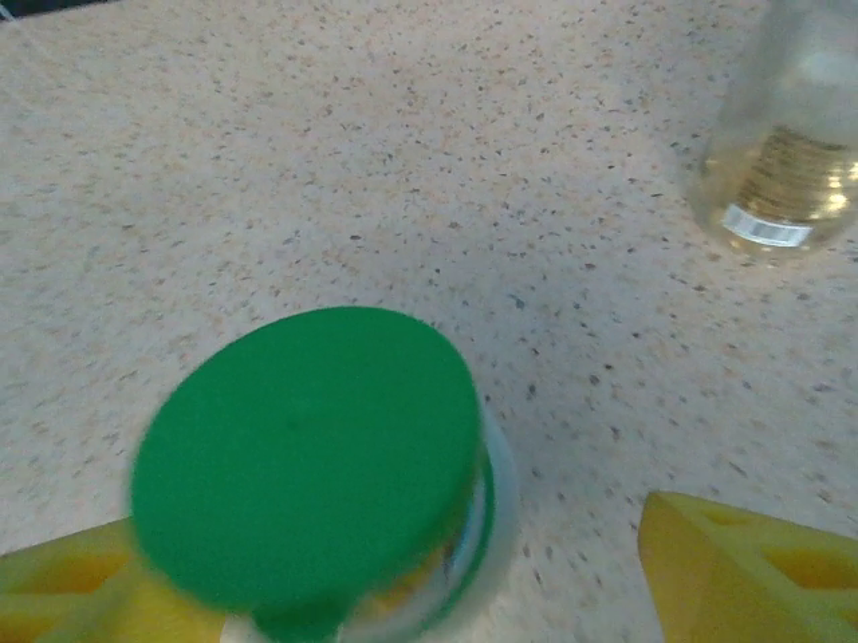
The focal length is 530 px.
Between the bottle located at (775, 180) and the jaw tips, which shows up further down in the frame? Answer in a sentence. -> In the frame, the jaw tips appear further down.
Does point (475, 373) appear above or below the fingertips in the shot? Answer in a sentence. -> Point (475, 373) appears above the fingertips in the shot.
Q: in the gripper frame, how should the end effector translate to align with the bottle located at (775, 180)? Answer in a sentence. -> Move 9.3 cm to the right and 4.5 cm up to align with the bottle located at (775, 180).
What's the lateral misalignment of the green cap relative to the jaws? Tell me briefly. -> 1.6 cm to the left.
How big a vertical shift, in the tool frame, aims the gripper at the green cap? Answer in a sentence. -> Offset is 3.1 cm up.
